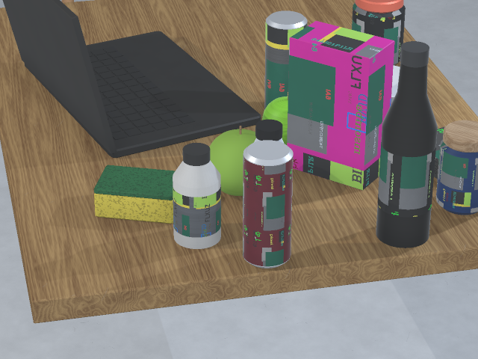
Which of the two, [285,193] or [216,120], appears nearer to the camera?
[285,193]

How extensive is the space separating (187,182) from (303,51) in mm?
232

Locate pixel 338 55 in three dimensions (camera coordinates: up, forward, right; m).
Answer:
(0.142, 1.688, 0.115)

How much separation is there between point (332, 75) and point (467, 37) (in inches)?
92.81

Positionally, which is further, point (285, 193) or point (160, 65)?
point (160, 65)

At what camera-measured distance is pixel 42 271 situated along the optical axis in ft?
5.227

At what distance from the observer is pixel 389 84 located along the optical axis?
1.732 meters

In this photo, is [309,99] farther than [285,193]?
Yes

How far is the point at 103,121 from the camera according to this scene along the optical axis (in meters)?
1.785

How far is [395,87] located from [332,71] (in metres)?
0.303

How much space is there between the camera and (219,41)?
2132mm

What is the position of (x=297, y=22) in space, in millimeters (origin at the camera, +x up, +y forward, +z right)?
(197, 1852, 74)

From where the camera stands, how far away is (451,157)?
5.468ft

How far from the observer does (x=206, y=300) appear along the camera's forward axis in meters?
1.592

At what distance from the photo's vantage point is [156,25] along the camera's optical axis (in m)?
2.181

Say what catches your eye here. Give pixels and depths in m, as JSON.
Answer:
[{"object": "bottle", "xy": [196, 199], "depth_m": 1.603}, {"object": "can", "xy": [267, 203], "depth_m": 1.556}]

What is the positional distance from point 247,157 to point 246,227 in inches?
3.33

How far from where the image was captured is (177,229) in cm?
163.5
